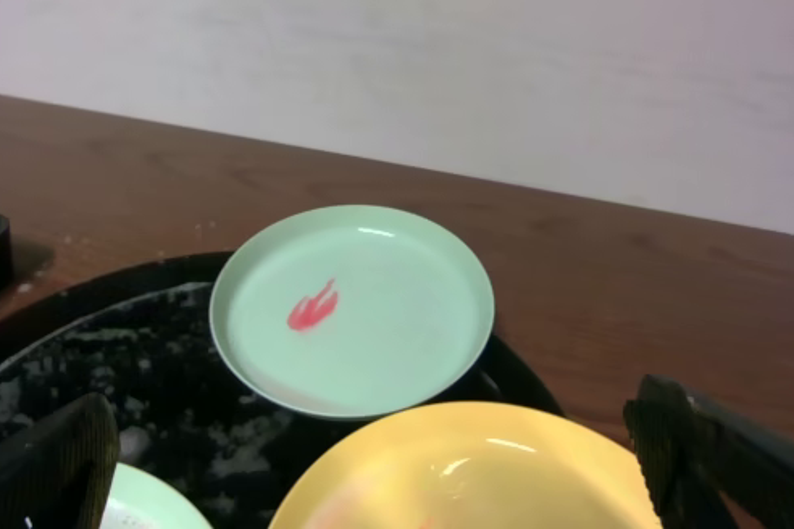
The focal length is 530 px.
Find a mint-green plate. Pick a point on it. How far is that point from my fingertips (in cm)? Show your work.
Where the fingertips would meet: pixel (357, 428), depth ≈ 9.5 cm
Mint-green plate: pixel (354, 308), depth ≈ 36.0 cm
Forward = object depth − fingertip depth = 36.0 − 9.5 = 26.5 cm
Right of the fingertips ≈ -0.3 cm
Down from the fingertips ≈ 1.5 cm
Straight-line distance = √(forward² + right² + down²) = √(26.5² + (-0.3)² + 1.5²) = 26.5 cm
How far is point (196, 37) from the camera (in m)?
0.64
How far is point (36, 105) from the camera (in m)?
0.74
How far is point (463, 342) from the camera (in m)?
0.33
